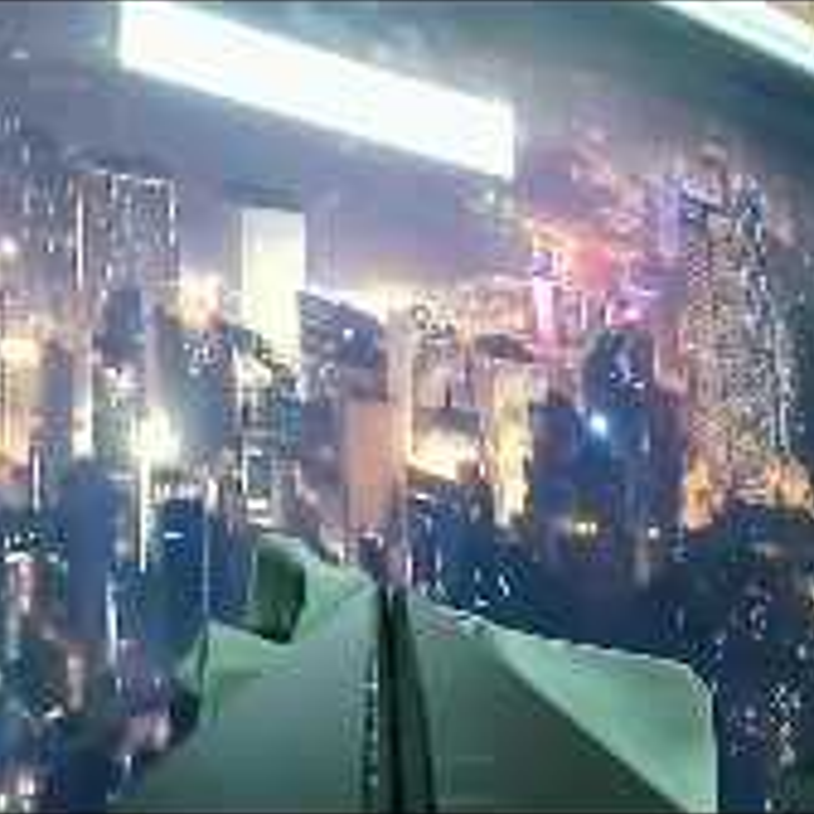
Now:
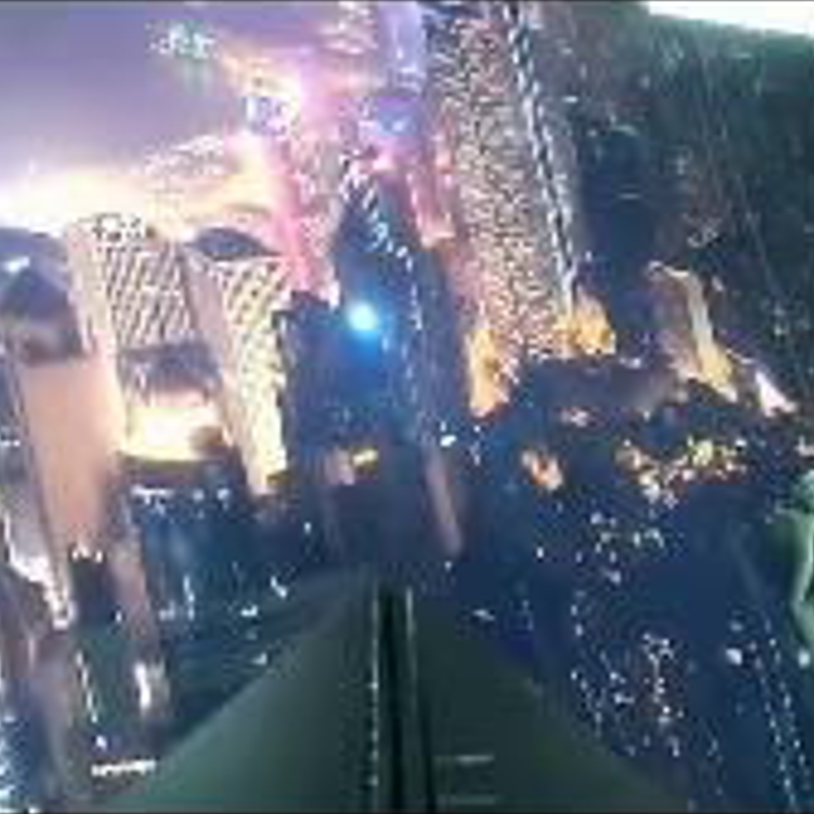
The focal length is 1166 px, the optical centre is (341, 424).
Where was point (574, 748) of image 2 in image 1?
on the gripper
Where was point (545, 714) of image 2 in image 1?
on the gripper
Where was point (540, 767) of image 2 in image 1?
on the gripper
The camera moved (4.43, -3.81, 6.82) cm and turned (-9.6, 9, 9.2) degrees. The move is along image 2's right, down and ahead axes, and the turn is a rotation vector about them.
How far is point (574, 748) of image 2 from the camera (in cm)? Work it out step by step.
Match in image 1: it moves with the camera, so can't triangulate
Estimated depth ≈ 11.5 cm
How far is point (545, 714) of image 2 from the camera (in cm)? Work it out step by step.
Match in image 1: it moves with the camera, so can't triangulate
Estimated depth ≈ 12.4 cm
